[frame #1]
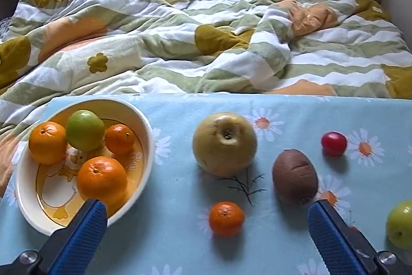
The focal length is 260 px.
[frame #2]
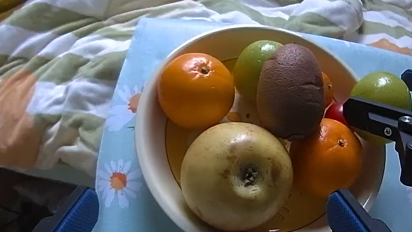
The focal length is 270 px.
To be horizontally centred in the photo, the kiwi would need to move left.
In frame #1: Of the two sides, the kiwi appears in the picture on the right.
